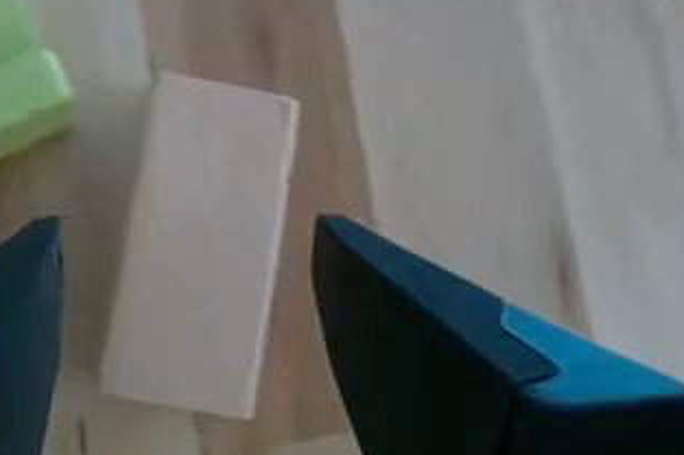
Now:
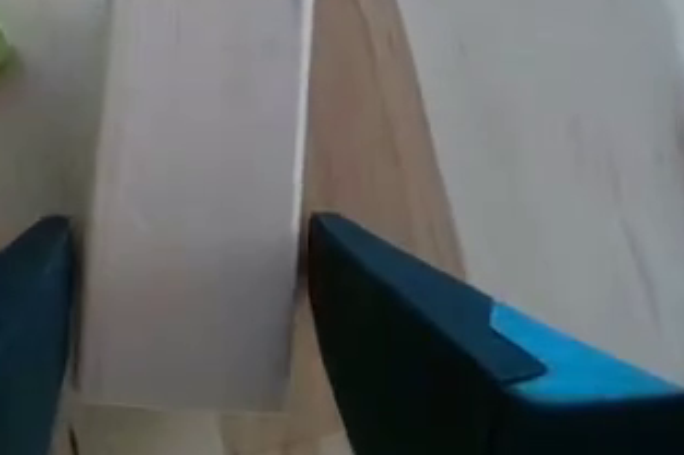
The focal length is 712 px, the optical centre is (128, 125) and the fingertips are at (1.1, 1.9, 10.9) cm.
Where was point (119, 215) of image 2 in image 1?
[145, 256]
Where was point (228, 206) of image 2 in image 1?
[222, 257]
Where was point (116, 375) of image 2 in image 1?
[134, 371]
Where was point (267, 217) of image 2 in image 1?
[251, 266]
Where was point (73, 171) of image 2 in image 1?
[108, 217]
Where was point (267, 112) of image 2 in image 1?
[256, 190]
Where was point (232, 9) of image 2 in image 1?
[239, 115]
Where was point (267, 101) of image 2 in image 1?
[257, 182]
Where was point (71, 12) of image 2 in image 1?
[117, 99]
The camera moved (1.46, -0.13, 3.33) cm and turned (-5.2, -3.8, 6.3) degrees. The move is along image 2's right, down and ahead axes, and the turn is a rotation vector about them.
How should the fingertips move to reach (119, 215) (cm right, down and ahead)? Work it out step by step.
In image 1: (145, 256)
Lens distortion: small
With the camera's turn undone = (145, 256) rotated by (5.2, 3.8, -6.3) degrees = (202, 185)
Disparity in x = 202 − 119 = 83 px
Pixels from centre = 202 − 128 = 74 px
Depth = (focal length × move right − pixels from centre × move ahead) ÷ disparity = (712 × 1.46 − 74 × 3.33) ÷ 83 = (1039.52 − 246.42) ÷ 83 = 793.1 ÷ 83 = 9.6 cm
Right of the camera = (x − centre x) × depth ÷ focal length = (119 − 128) × 9.6 ÷ 712 = -0.1 cm
Down from the camera = (y − centre y) × depth ÷ focal length = (215 − 125) × 9.6 ÷ 712 = 1.2 cm
From the fingertips = (right, down, depth) − fingertips = (-0.1, 1.2, 9.6) − (1.1, 1.9, 10.9) = (-1.2, -0.7, -1.3) cm
If I closed now, would that point be between the fingertips? maybe
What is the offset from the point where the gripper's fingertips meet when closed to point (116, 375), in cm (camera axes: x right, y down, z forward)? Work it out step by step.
In image 1: (134, 371)
Lens distortion: small
With the camera's turn undone = (134, 371) rotated by (5.2, 3.8, -6.3) degrees = (203, 297)
Disparity in x = 203 − 116 = 87 px
Pixels from centre = 203 − 128 = 75 px
Depth = (focal length × move right − pixels from centre × move ahead) ÷ disparity = (712 × 1.46 − 75 × 3.33) ÷ 87 = (1039.52 − 249.75) ÷ 87 = 789.77 ÷ 87 = 9.1 cm
Right of the camera = (x − centre x) × depth ÷ focal length = (116 − 128) × 9.1 ÷ 712 = -0.2 cm
Down from the camera = (y − centre y) × depth ÷ focal length = (375 − 125) × 9.1 ÷ 712 = 3.2 cm
From the fingertips = (right, down, depth) − fingertips = (-0.2, 3.2, 9.1) − (1.1, 1.9, 10.9) = (-1.3, 1.3, -1.8) cm
If I closed now, would that point be between the fingertips? yes
